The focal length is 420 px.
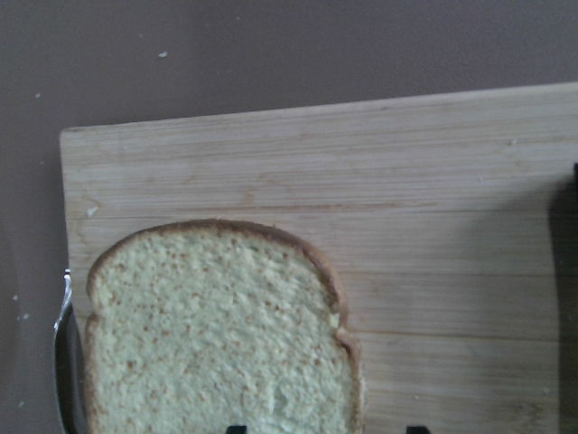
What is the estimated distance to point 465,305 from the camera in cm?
14.9

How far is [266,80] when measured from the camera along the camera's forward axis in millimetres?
181

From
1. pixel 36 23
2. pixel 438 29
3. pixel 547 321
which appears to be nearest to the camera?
pixel 547 321

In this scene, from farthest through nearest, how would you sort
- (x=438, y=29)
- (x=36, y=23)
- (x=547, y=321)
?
(x=36, y=23) → (x=438, y=29) → (x=547, y=321)

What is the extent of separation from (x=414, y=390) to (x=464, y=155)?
3.45 inches

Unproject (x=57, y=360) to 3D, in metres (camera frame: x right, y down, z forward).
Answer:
(-0.119, 0.074, 0.213)

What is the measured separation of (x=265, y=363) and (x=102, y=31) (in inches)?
6.77

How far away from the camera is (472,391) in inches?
5.90

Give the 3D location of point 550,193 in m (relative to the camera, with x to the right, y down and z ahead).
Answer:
(0.088, -0.008, 0.140)

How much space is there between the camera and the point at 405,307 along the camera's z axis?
155 millimetres

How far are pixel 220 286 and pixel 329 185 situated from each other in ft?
0.182

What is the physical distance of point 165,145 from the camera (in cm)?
17.6

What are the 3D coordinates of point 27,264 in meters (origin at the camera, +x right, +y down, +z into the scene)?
(-0.138, 0.026, 0.220)

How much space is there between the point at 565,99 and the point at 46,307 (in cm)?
24.9

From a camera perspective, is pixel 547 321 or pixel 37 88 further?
pixel 37 88

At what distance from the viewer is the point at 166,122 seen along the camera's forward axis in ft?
0.577

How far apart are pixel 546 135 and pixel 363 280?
0.080 meters

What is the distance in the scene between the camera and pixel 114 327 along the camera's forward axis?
0.546ft

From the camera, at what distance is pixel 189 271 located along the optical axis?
15.7 cm

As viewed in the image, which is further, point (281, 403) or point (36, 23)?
point (36, 23)

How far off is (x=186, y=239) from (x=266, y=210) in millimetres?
33

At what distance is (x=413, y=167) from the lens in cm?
15.2

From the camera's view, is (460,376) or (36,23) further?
(36,23)
